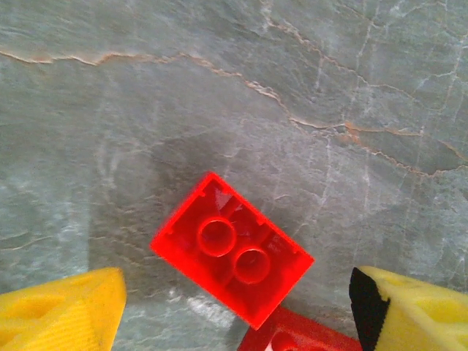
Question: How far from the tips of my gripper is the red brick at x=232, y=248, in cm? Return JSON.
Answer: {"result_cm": 1.2}

